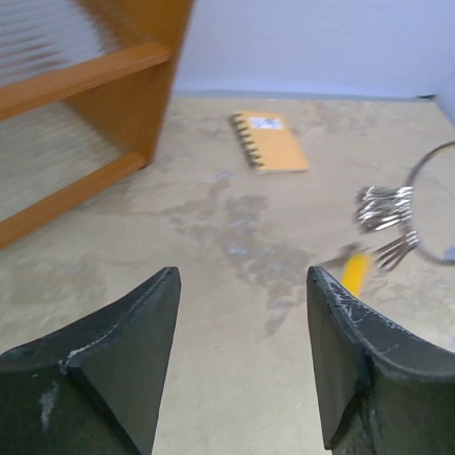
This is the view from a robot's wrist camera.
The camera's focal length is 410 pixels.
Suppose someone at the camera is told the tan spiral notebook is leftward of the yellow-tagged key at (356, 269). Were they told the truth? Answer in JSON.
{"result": "yes"}
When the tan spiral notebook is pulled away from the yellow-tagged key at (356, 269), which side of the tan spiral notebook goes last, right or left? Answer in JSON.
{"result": "right"}
